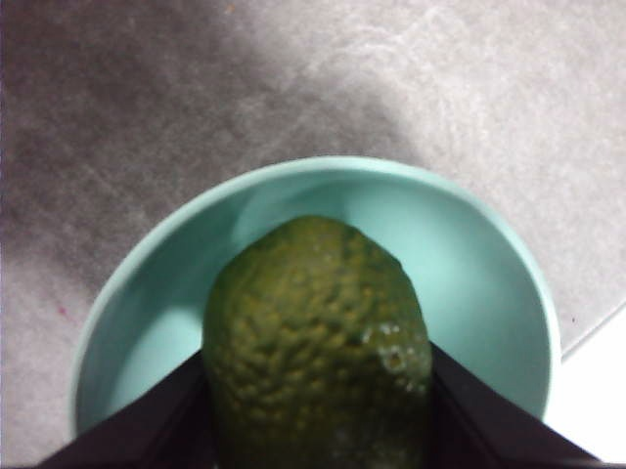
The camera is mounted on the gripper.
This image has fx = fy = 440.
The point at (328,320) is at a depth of 0.075 m.
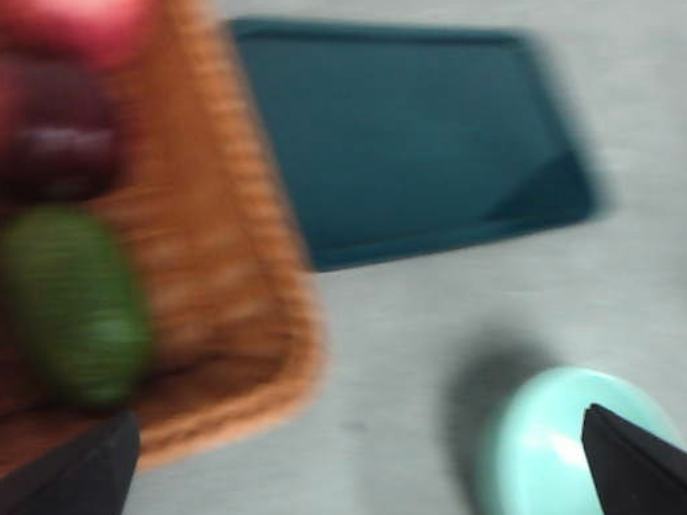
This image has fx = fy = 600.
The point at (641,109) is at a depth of 0.520 m.
